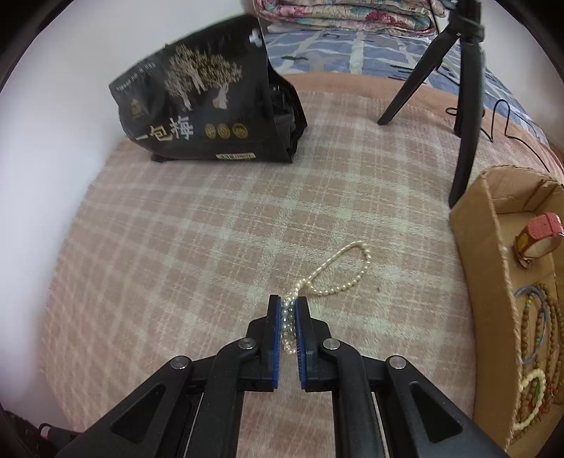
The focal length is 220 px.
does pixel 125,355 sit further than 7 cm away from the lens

Yes

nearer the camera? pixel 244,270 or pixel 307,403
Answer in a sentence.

Between pixel 244,270 and pixel 307,403, the lens is nearest to pixel 307,403.

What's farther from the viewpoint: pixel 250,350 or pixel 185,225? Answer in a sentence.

Comparing pixel 185,225 and pixel 250,350, the more distant object is pixel 185,225.

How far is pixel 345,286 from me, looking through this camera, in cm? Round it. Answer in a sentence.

Measured from the camera, pixel 345,286 is 15 cm away.

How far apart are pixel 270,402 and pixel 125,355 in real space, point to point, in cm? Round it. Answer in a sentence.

The estimated distance from pixel 125,355 to pixel 270,402 is 16 cm.

